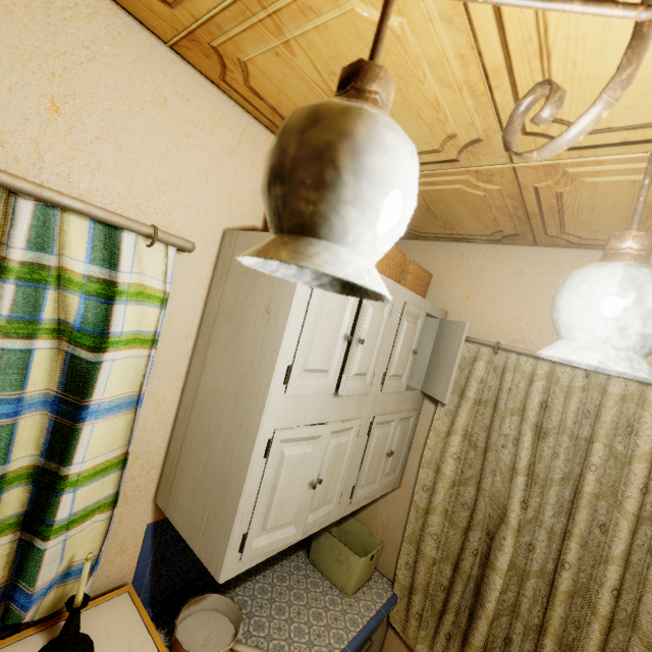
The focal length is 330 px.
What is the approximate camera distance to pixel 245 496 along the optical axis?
1.01 meters

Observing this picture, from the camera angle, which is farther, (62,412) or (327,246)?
(62,412)

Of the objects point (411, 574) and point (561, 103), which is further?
point (411, 574)

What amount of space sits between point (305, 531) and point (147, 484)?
64 cm

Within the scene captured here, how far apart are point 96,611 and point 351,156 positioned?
1.64 m

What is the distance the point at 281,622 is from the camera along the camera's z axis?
1523 millimetres

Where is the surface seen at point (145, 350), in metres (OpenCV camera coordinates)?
(-0.59, 0.08, 1.06)

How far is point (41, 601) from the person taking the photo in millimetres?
989

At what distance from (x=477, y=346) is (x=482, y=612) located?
1289 millimetres

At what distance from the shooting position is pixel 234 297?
118 cm

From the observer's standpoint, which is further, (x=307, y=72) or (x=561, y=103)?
(x=307, y=72)

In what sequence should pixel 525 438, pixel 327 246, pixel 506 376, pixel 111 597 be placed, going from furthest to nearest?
pixel 506 376 → pixel 525 438 → pixel 111 597 → pixel 327 246

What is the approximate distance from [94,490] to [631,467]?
80.0 inches

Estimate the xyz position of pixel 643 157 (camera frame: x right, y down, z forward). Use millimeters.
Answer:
(919, -488, 944)

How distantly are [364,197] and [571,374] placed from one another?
5.48 feet

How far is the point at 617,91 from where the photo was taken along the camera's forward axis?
17.4 inches

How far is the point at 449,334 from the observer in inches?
71.5

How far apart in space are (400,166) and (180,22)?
0.99 metres

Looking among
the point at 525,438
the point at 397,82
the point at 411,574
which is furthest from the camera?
the point at 411,574

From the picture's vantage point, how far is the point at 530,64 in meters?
0.75

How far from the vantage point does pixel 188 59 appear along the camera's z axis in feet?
3.43

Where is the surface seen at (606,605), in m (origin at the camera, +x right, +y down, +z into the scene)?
(1.16, 1.15, 1.34)

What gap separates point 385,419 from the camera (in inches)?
64.3
